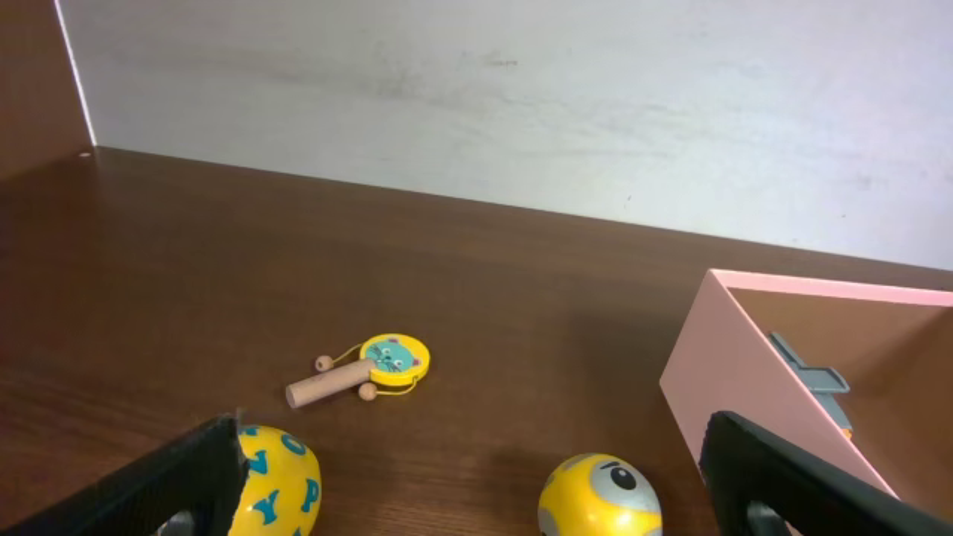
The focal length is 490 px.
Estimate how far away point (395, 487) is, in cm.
26.8
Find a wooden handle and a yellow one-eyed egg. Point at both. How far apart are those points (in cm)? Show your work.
Wooden handle: at (325, 384), depth ≈ 30.7 cm
Yellow one-eyed egg: at (597, 499), depth ≈ 21.6 cm
Gap across the image ≈ 15.4 cm
Depth gap = 30.7 - 21.6 = 9.1 cm
Distance = √(gap across the image² + depth gap²) = √(15.4² + 9.1²) = 17.9 cm
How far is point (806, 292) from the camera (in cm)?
31.8
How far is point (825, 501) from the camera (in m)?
0.064
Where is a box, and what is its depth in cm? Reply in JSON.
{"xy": [871, 329], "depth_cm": 33.8}
